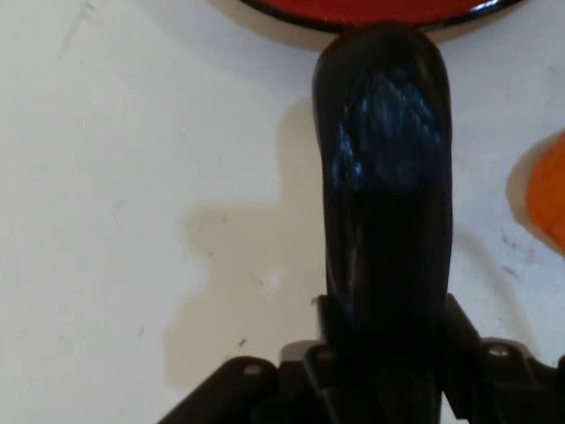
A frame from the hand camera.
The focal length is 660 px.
Of the two, the spot at pixel 458,174 and the spot at pixel 348,164, which is closest to the camera? Use a full sentence.
Between the spot at pixel 348,164 and the spot at pixel 458,174, the nearer to the camera turns out to be the spot at pixel 348,164.
The spot at pixel 511,24 is how far from the camera? Use a full sentence.
The z-distance from the camera to the spot at pixel 511,24 is 0.301 metres.
How much distance separates the camera from the spot at pixel 248,171? Use a full sentence.
The estimated depth of the spot at pixel 248,171 from the camera is 0.323 metres.
i need the depth for the spot at pixel 106,280
Use a full sentence.
The z-distance from the camera to the spot at pixel 106,280 is 0.336 metres.
